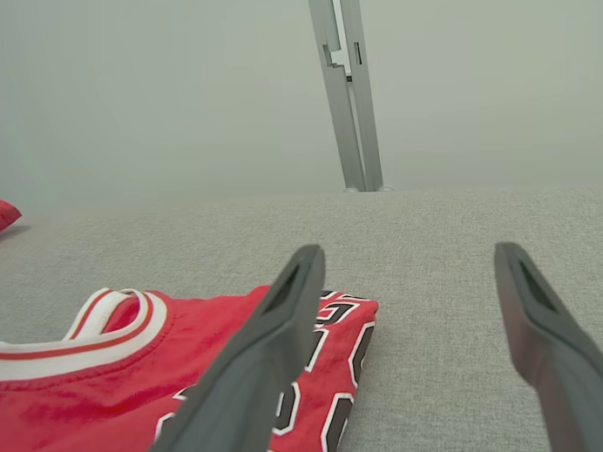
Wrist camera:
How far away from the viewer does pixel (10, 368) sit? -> 24.0 centimeters from the camera.
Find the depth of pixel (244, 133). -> Looks like 85.5 centimeters.
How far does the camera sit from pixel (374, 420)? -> It's 23.9 centimeters away.
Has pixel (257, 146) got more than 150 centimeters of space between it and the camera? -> no
